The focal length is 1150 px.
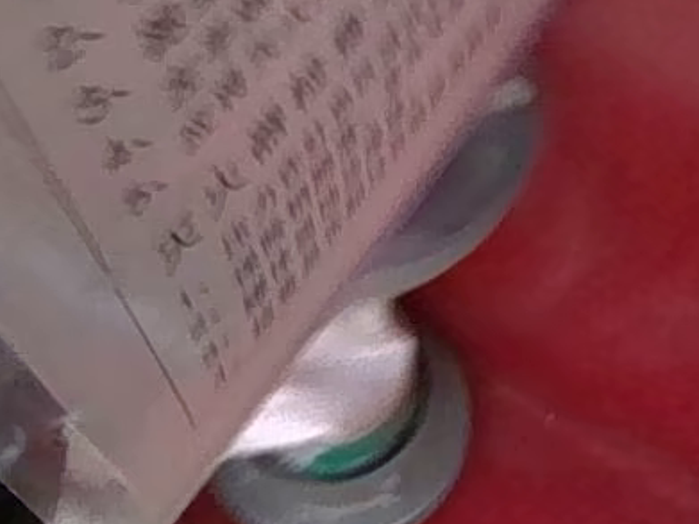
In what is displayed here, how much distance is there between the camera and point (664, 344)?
1.330ft

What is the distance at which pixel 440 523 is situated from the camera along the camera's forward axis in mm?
481

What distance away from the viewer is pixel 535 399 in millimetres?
496

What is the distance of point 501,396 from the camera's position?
0.501m

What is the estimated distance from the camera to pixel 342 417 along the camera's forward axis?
42.2cm

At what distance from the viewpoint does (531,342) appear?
0.456 meters

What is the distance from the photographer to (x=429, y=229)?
9.94 inches

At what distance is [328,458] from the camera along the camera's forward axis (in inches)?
17.20
